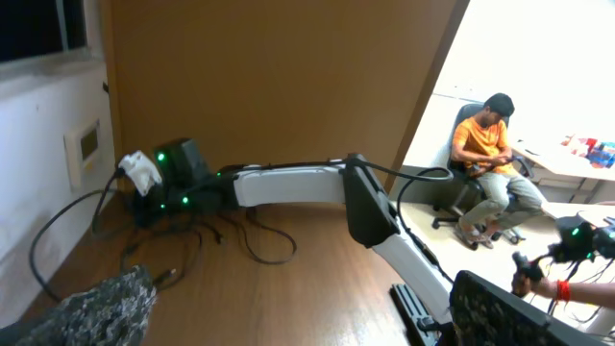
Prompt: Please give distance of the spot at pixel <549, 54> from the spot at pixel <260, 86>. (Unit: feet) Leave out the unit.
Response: 9.5

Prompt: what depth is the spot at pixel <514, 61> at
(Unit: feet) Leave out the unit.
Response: 8.6

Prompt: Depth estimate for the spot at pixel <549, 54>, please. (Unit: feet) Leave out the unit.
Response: 8.6

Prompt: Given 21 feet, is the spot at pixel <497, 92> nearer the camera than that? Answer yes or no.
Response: yes

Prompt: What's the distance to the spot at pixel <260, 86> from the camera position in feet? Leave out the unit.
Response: 2.7

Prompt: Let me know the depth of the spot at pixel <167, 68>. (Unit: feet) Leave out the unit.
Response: 2.6

